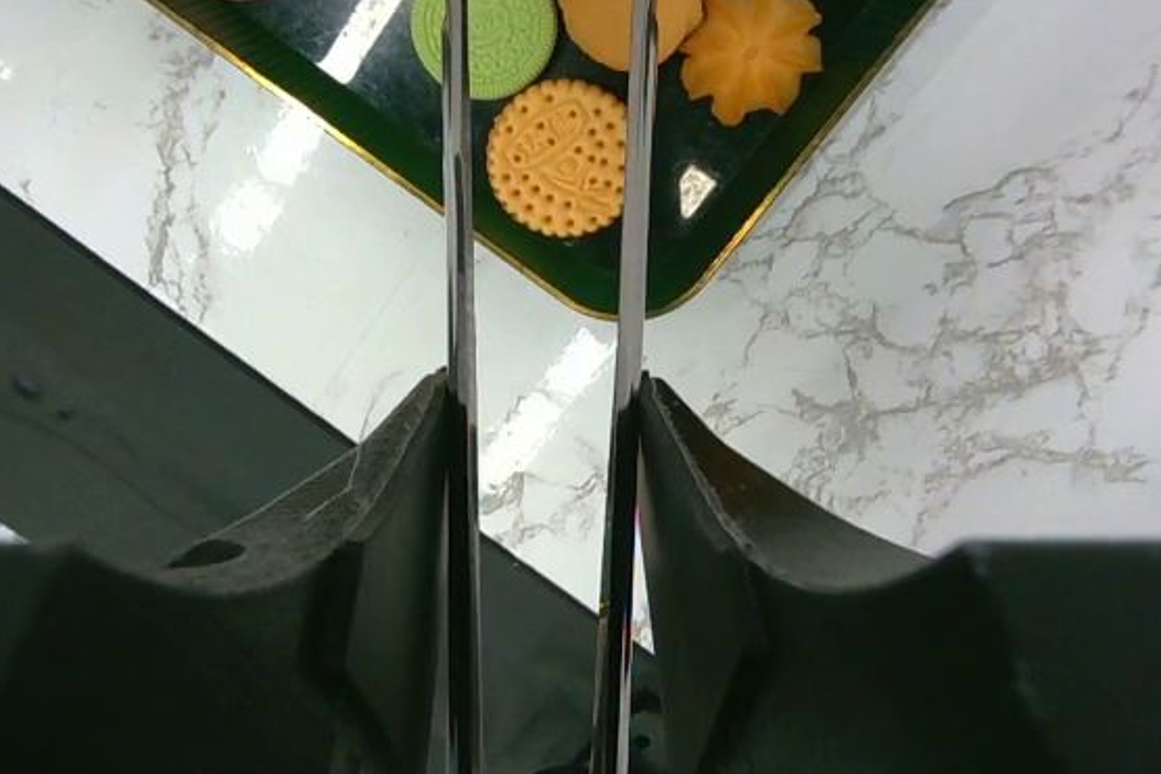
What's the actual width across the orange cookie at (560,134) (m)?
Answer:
0.041 meters
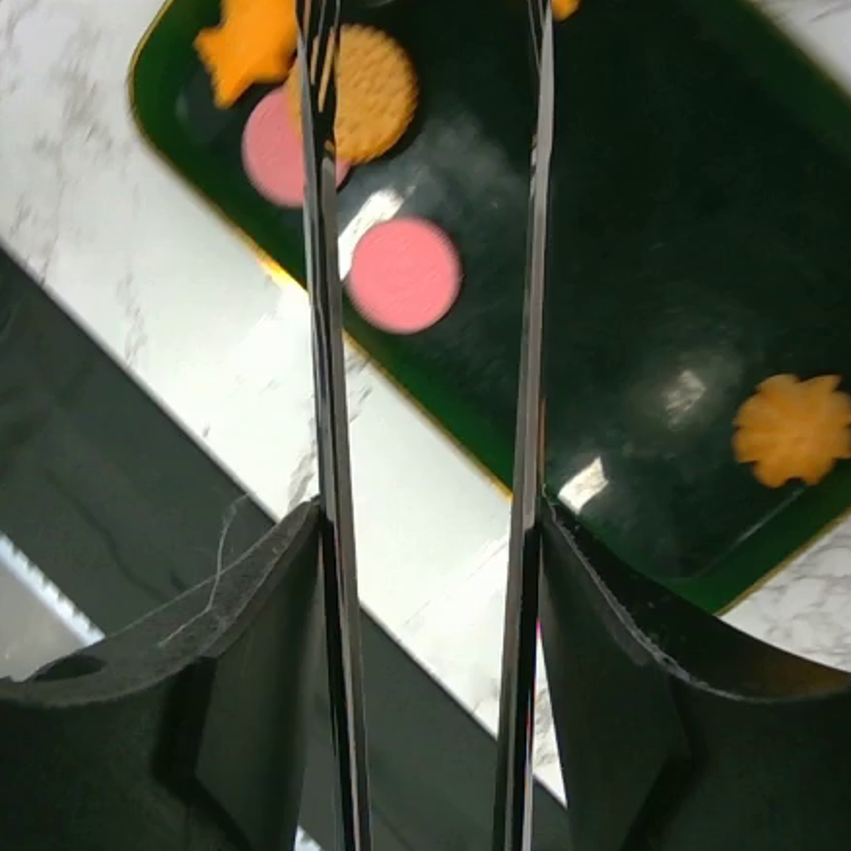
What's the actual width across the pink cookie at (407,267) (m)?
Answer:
0.044 meters
